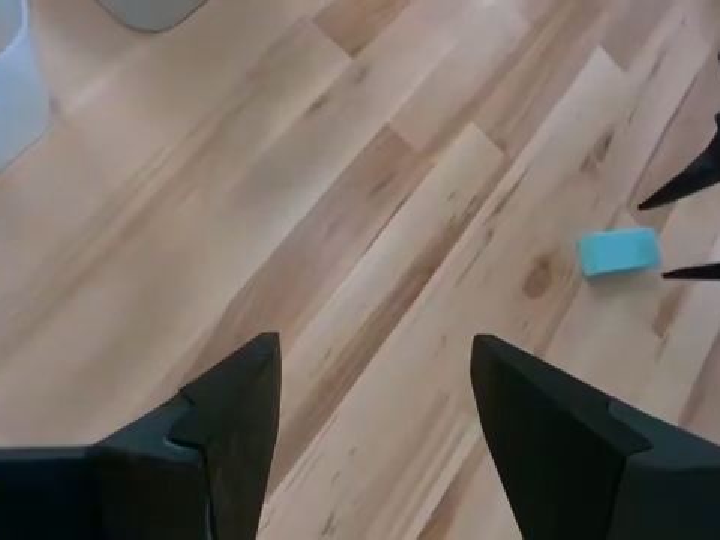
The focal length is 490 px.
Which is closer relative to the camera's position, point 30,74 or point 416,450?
point 30,74

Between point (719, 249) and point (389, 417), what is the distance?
320 millimetres

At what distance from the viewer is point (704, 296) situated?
1.291 feet

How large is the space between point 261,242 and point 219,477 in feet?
0.746

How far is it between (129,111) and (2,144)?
0.221 feet

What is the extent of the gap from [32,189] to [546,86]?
13.94 inches

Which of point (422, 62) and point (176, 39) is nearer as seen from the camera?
point (176, 39)

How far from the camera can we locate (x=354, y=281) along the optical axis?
11.83 inches

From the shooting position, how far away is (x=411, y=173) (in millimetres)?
326

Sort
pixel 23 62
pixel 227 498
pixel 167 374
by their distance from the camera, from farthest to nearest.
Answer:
pixel 167 374 → pixel 23 62 → pixel 227 498

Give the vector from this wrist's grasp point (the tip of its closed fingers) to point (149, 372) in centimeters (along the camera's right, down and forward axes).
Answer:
(-11.9, 3.5, 14.5)

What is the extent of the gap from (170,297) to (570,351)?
0.880 ft

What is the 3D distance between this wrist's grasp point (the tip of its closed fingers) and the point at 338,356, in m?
0.184

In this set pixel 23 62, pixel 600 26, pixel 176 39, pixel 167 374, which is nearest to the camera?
pixel 23 62

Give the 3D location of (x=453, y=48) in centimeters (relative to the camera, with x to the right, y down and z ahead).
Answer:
(6.7, -16.0, 35.3)

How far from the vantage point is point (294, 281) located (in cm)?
28.8

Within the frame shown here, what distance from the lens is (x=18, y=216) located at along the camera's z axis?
24.5cm

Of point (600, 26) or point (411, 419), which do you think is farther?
point (600, 26)

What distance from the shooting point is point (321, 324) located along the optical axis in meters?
0.290

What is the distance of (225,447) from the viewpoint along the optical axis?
6.8 centimetres

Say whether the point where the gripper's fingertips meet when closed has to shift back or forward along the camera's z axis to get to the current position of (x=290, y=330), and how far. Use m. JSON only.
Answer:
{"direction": "forward", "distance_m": 0.173}

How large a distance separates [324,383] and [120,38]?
23.3 centimetres

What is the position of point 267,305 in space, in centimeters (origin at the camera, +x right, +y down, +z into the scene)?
(-5.4, 2.0, 28.1)

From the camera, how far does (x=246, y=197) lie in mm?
287

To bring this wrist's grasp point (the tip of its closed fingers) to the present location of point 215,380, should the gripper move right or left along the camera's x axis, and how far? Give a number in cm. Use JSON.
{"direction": "left", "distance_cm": 3.1}

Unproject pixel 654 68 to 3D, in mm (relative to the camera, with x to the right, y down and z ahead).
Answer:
(250, -171, 418)

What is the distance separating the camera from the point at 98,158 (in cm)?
26.3
